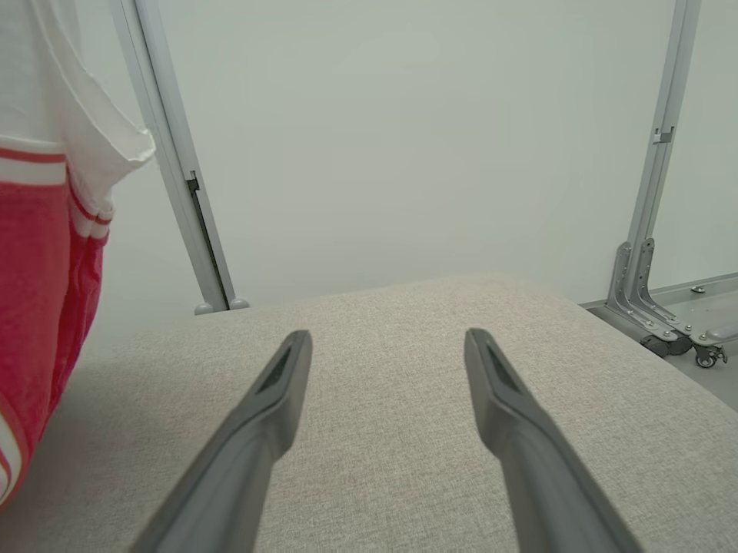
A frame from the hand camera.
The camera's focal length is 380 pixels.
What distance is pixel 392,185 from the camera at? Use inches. Maybe 32.0 in.
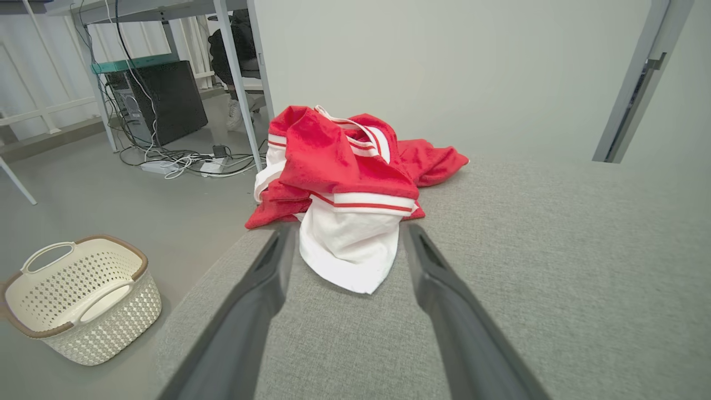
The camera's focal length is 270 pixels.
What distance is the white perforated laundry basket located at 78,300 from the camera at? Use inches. Maybe 25.7 in.
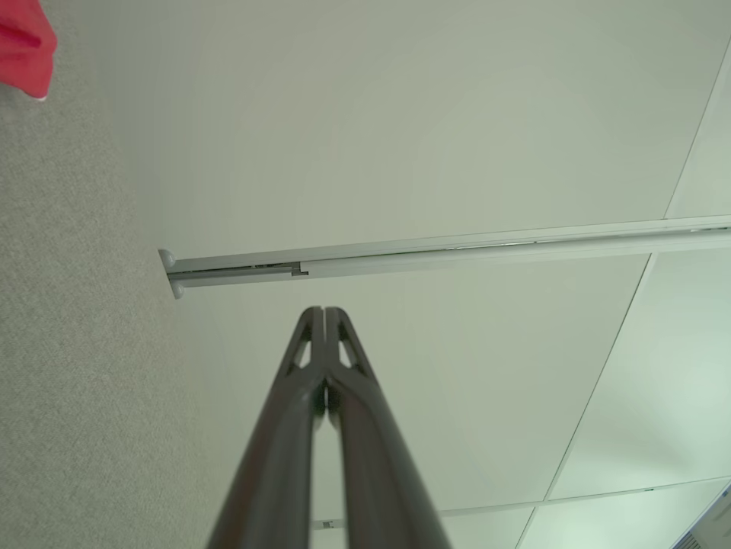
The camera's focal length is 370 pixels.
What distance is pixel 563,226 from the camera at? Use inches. Maybe 32.2 in.
